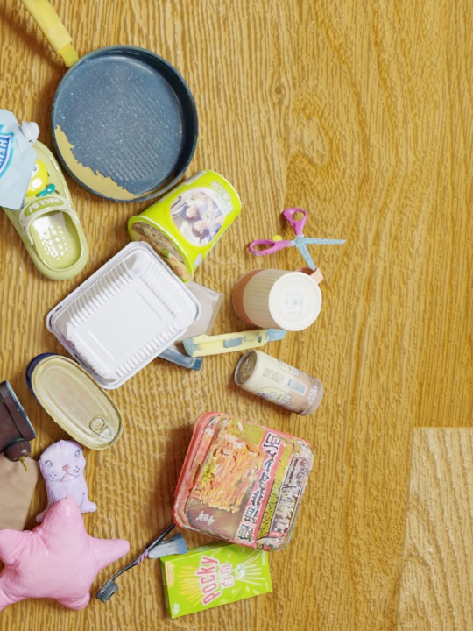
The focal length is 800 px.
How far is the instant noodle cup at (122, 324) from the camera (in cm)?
102.7
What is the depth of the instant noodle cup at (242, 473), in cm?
110.5
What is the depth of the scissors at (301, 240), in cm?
110.0
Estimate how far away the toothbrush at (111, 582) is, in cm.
110.0
